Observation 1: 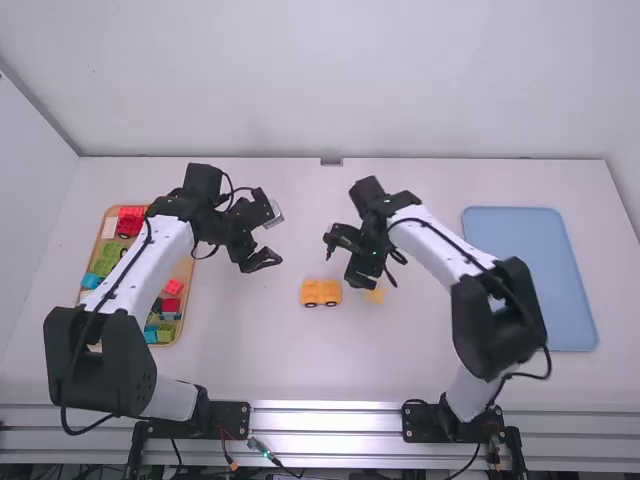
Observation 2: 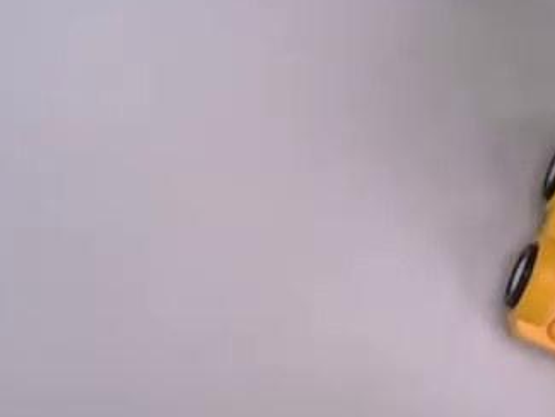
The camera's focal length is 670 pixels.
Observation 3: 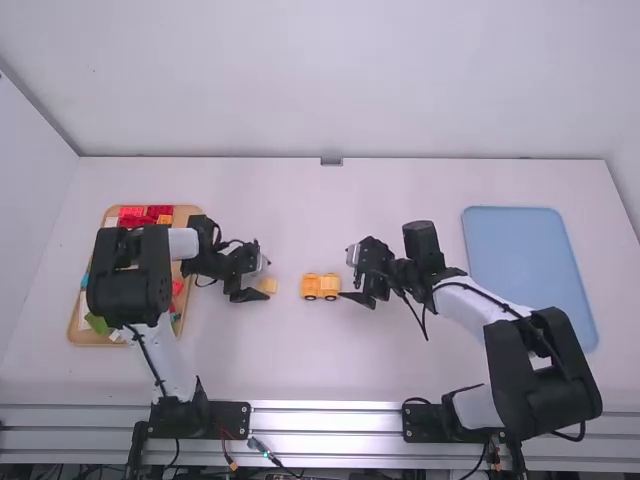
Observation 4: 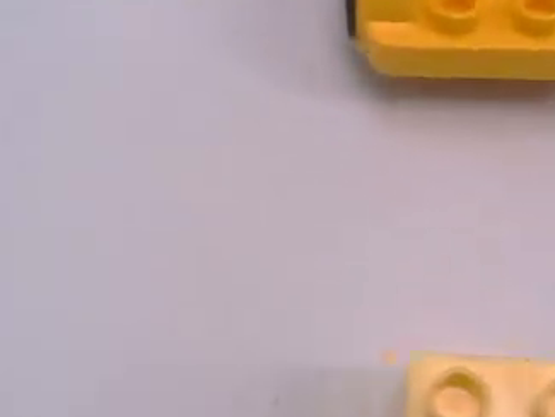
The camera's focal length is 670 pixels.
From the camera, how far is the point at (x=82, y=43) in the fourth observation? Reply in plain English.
It's 166 mm away.
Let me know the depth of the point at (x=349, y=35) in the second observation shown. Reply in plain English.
Approximately 301 mm.
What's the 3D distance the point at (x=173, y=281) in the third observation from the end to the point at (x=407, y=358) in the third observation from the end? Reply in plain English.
About 100 mm, straight-line.
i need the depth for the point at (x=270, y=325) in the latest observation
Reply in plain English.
127 mm or so.
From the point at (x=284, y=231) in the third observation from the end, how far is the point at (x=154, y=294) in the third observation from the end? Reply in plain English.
Roughly 58 mm in a straight line.
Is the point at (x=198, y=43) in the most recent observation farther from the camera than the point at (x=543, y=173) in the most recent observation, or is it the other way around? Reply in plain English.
The point at (x=198, y=43) in the most recent observation, it's more distant.
